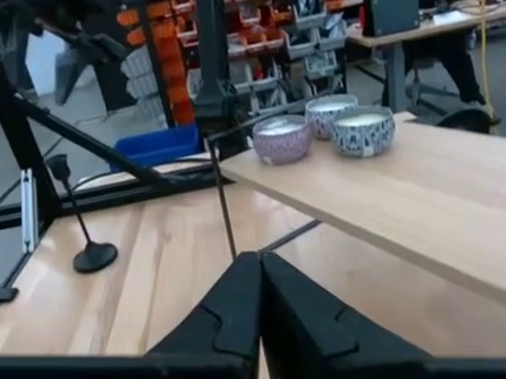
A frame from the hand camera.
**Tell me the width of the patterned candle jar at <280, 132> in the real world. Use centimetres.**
I'd put it at 6.0 cm.

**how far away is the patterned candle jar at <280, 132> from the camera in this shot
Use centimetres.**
It's roughly 46.1 cm from the lens.

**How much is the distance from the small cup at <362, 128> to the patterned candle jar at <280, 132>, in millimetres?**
Estimated: 88 mm.

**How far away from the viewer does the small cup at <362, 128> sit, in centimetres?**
Depth: 40.9 cm.

